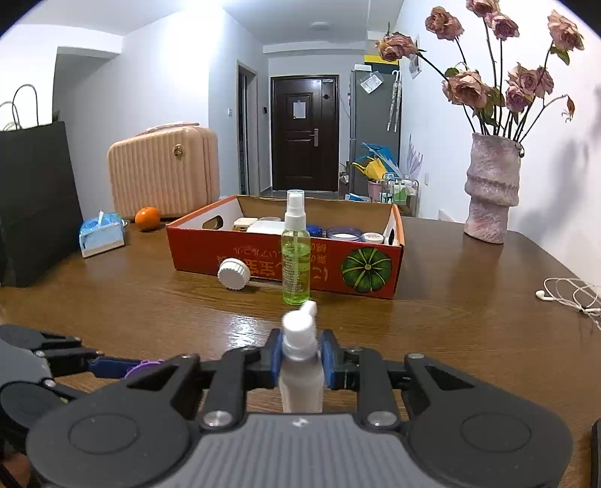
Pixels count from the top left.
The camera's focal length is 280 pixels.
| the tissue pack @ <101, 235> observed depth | 19 inches. |
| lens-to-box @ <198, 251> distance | 15 inches. |
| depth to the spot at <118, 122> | 102 inches. |
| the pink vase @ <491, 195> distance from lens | 19 inches. |
